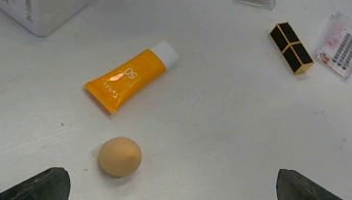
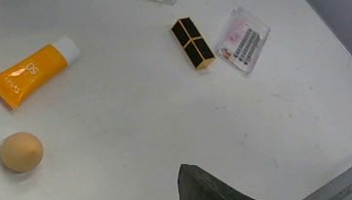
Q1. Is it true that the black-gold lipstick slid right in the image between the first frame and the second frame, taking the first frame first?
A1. No.

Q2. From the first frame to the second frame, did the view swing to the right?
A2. Yes.

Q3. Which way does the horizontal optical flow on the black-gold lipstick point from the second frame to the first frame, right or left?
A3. Right.

